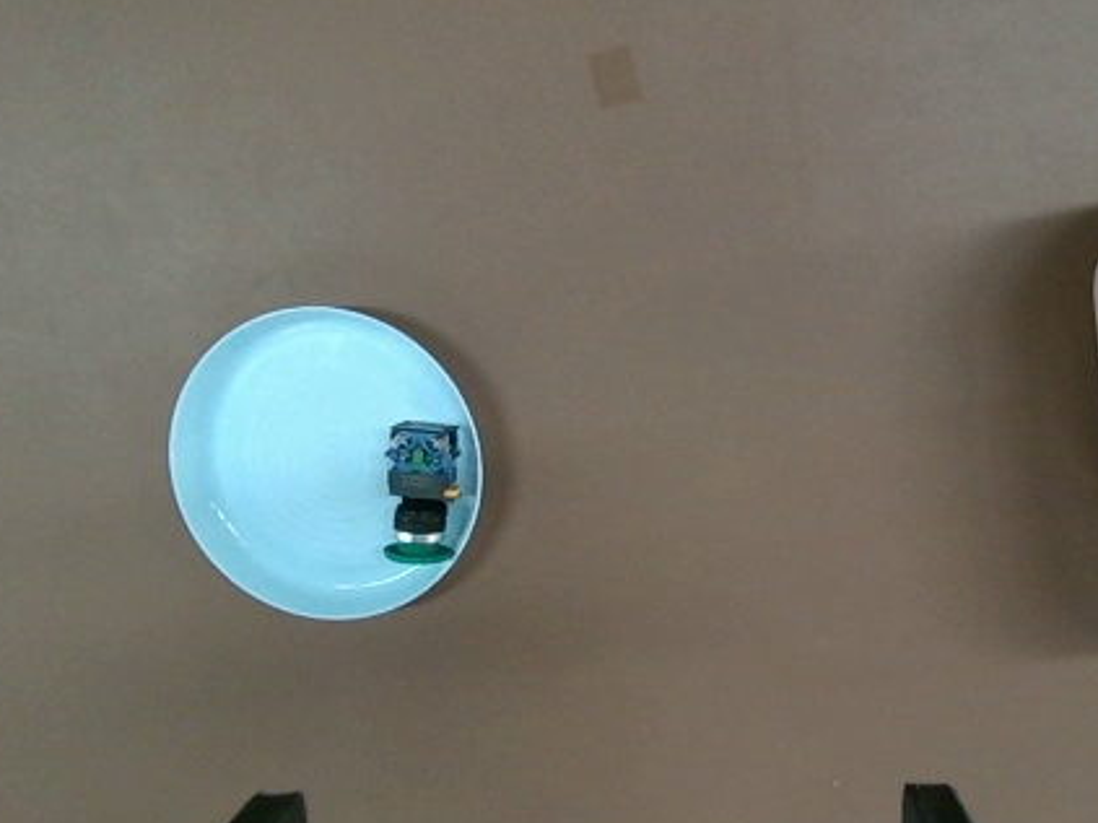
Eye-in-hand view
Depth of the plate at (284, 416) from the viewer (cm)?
roughly 59.1 cm
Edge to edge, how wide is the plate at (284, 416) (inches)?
roughly 7.3 in
